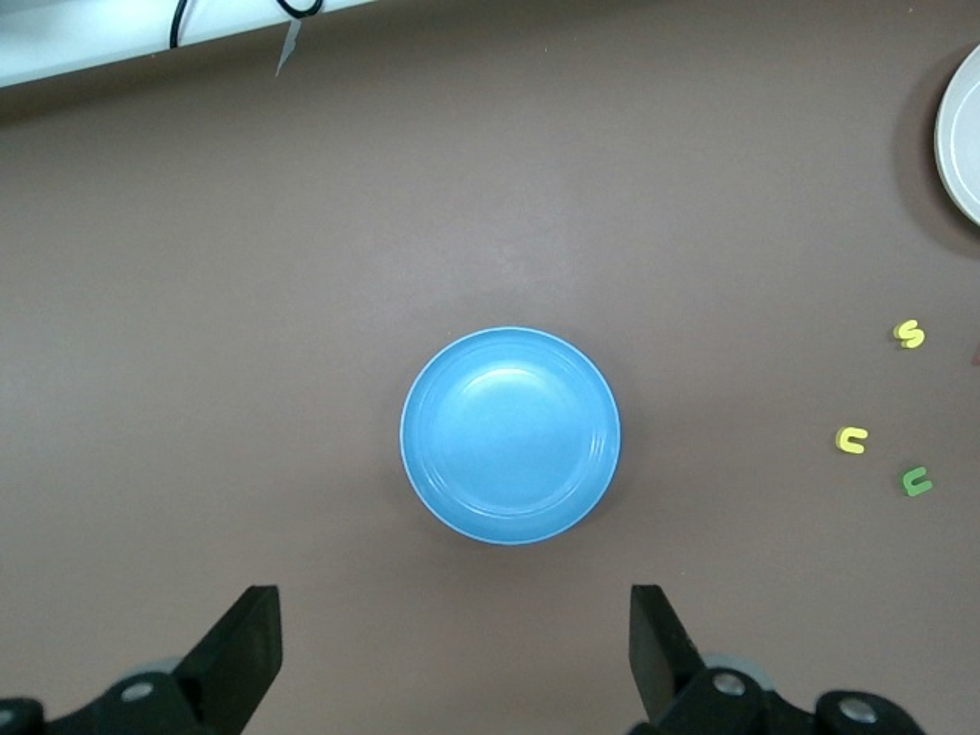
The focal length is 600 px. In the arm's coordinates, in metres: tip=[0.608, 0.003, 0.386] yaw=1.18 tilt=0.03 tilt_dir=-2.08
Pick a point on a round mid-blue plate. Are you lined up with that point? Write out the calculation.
Round mid-blue plate: pixel (509, 417)
Where the gripper would land: (497, 406)
Gap right in the image ≈ 0.011 m
Gap up in the image ≈ -0.011 m
Image right, in the arm's axes = (cos(yaw), sin(yaw)) = (cos(1.18), sin(1.18)) = (0.381, 0.925)
Image up, in the arm's axes = (-sin(yaw), cos(yaw)) = (-0.925, 0.381)
Move = gap right × image right + gap up × image up = 0.011 × (0.381, 0.925) + (-0.011) × (-0.925, 0.381) = (0.014, 0.006) m
New position = tip + move = (0.608, 0.003) + (0.014, 0.006) = (0.622, 0.009) m
Length of the move = √(0.014² + 0.006²) = 0.015 m
Lined up (within 0.02 m)? 0.015 < 0.02, so yes
